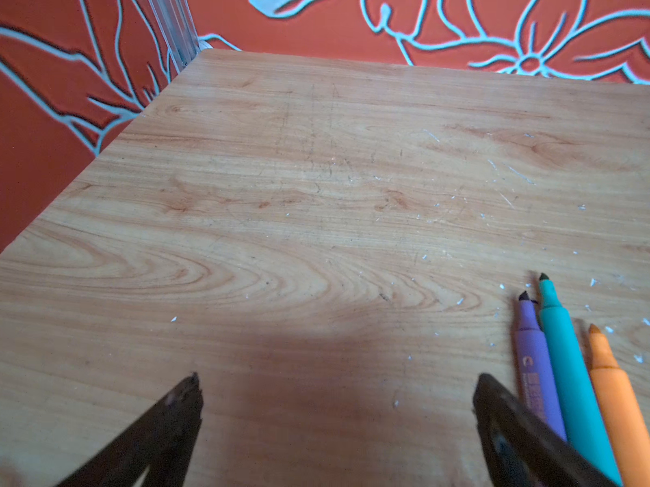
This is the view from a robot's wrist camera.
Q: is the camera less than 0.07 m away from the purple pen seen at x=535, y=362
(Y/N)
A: N
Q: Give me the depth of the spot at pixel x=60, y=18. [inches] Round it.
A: 11 in
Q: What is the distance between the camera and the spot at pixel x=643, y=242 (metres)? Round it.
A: 0.20 m
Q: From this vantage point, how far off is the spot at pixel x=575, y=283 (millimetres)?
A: 185 mm
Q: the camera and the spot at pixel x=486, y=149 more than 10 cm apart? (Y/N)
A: Y
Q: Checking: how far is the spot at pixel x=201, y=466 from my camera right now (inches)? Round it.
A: 5 in
